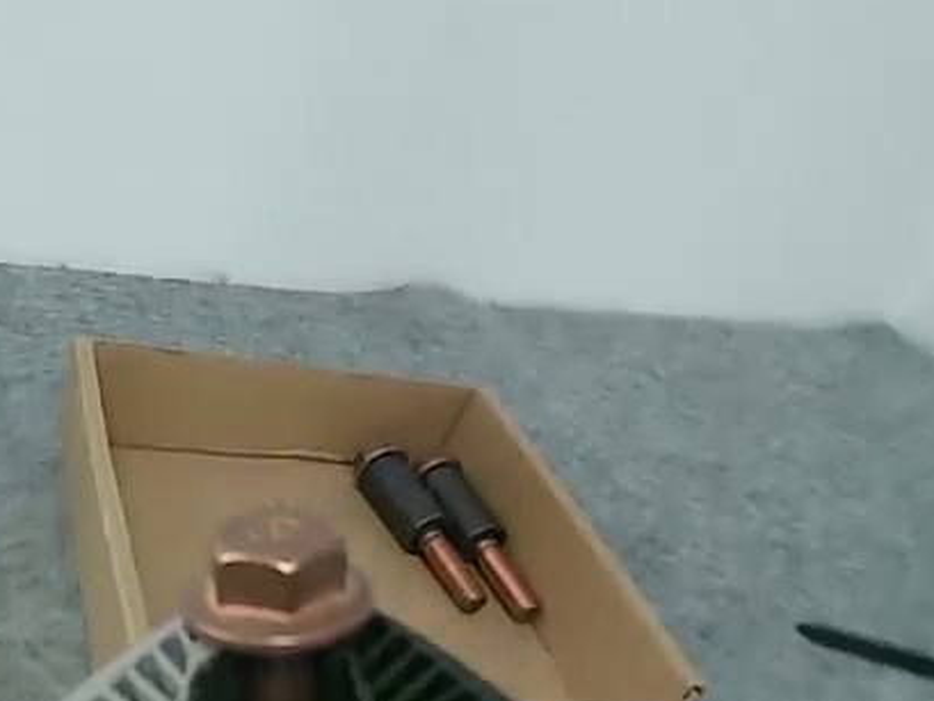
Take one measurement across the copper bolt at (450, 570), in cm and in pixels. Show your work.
Actual size ≈ 3.4 cm
Edge pixels: (425, 537), (479, 608)
Size in the image = √((479 - 425)² + (608 - 537)²) = 89 px
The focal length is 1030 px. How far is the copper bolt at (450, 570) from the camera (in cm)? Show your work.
Depth = focal length · actual size / size in the image = 1030 · 3.4 / 89 = 39.3 cm
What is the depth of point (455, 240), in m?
0.637
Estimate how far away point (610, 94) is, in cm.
60.3
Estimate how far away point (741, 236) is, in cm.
72.5
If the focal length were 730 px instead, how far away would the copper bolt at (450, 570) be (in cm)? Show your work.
Depth = focal length · actual size / size in the image = 730 · 3.4 / 89 = 27.9 cm
